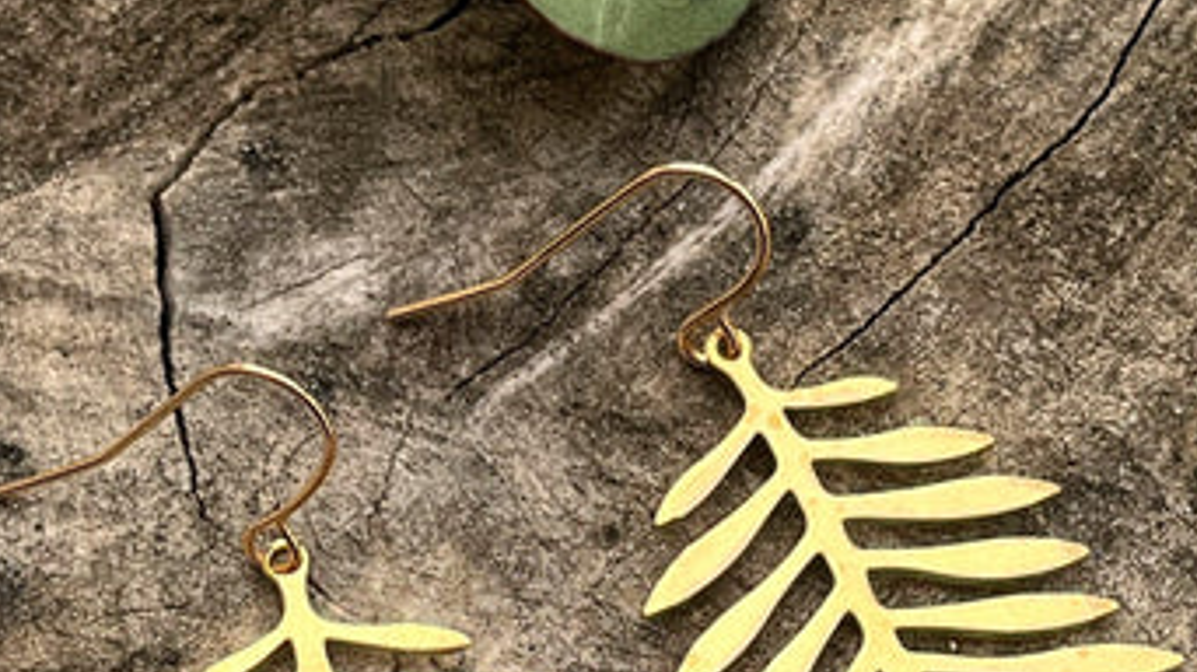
Input: What's the real length of the gold ear wire @ (593,218), longest dimension, in cm?
Output: ~2.2 centimetres
Input: What's the z-distance of the gold ear wire @ (593,218) from the camera, in cm?
Output: ~20.8 centimetres
Input: Tell me the width of the gold ear wire @ (593,218) in the real world. Measure in cm.
Output: ~1.1 centimetres
